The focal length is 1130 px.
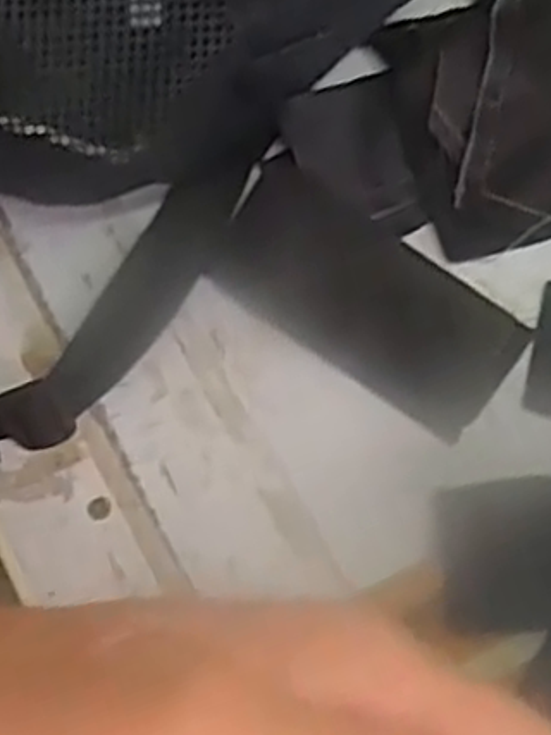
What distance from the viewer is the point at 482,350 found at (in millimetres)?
418

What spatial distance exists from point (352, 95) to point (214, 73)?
0.203ft

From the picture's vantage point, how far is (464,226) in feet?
1.414

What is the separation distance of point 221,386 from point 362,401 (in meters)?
0.051

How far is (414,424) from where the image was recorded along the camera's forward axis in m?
0.400

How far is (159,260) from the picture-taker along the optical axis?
1.379 feet

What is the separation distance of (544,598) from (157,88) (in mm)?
220

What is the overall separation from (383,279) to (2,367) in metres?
0.143

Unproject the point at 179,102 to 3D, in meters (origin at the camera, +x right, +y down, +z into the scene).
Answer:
(-0.034, -0.093, 0.415)

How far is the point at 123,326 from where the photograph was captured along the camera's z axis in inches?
15.87

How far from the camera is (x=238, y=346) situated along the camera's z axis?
40.9 cm

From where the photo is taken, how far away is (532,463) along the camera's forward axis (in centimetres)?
39.5

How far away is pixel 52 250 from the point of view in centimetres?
43.1

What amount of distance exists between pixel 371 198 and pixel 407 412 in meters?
0.087

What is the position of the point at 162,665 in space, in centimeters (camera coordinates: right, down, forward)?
(-1.6, 4.2, 15.6)

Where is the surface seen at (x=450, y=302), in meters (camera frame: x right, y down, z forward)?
(0.065, -0.023, 0.427)

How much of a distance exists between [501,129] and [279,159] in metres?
0.084

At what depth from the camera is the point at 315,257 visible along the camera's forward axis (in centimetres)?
42.7
